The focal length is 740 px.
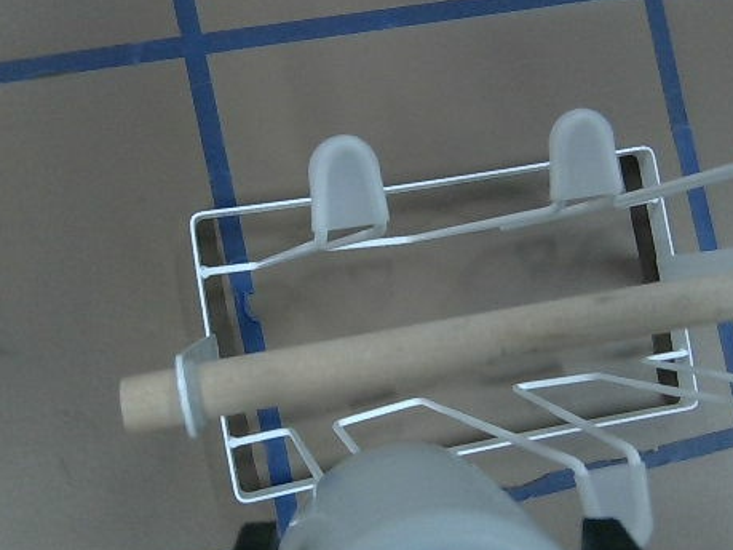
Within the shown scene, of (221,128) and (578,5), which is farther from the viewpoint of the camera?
(578,5)

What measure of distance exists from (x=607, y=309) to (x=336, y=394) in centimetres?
7.2

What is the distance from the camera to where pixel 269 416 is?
347 mm

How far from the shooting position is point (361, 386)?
0.598 feet

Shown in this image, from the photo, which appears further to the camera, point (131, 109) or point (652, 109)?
point (652, 109)

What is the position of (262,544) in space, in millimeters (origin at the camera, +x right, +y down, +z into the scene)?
(-20, 52, 142)

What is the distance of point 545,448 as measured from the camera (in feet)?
1.20

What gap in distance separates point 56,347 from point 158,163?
0.315ft

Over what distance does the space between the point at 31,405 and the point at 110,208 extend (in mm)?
95

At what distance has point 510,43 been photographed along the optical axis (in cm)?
37.7

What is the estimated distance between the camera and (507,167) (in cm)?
37.3

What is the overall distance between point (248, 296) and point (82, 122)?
0.362ft

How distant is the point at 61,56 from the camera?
0.35 m

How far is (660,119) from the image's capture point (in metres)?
0.39

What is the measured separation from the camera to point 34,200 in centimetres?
34.0

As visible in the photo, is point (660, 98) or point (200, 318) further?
point (660, 98)

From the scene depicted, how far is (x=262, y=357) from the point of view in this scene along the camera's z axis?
0.18 metres

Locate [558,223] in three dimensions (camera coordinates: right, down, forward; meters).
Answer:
(0.097, -0.026, 0.375)

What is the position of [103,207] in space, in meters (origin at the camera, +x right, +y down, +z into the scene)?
(-0.121, -0.031, 0.344)

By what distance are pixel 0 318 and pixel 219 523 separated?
0.444ft

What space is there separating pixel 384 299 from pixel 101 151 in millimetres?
149
